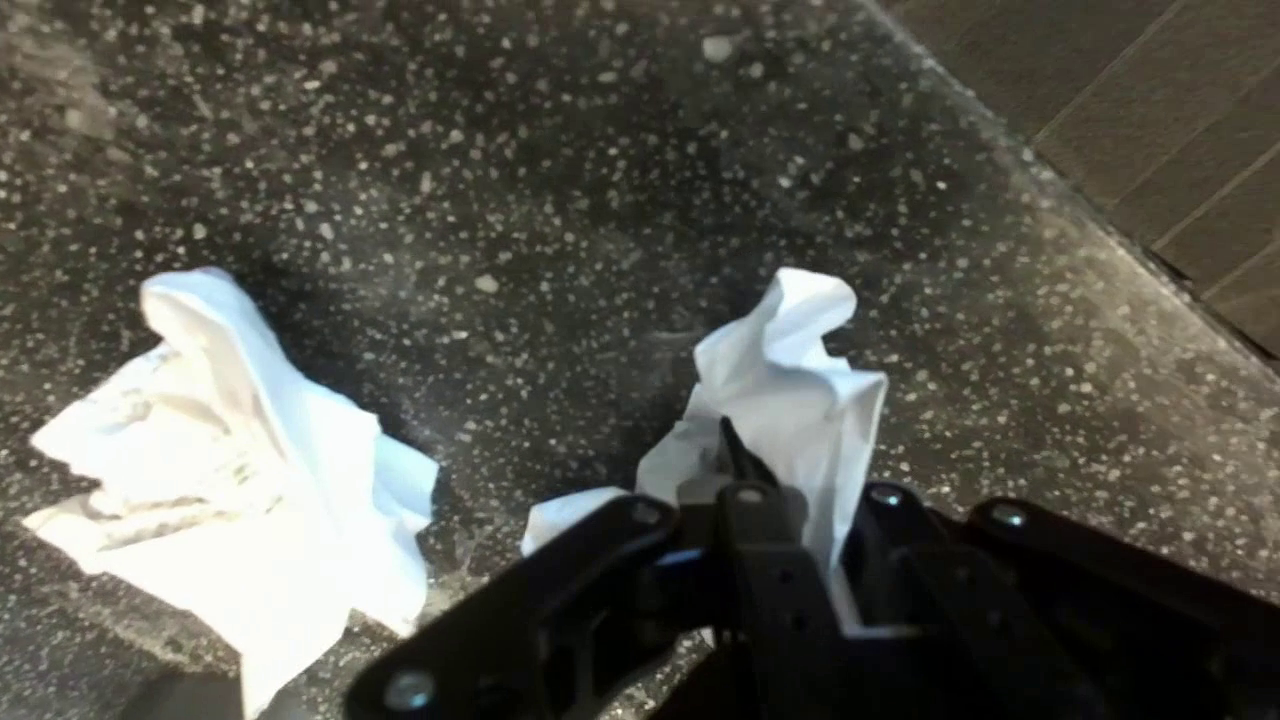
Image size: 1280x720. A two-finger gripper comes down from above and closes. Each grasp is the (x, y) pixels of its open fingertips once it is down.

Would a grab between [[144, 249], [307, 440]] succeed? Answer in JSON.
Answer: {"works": false, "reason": "slips"}

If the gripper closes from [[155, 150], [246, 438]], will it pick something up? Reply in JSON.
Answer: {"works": false, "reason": "slips"}

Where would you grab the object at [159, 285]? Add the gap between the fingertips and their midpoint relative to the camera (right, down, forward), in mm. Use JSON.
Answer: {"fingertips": [[113, 360], [345, 336]], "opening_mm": 49, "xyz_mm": [-86, -3, 153]}

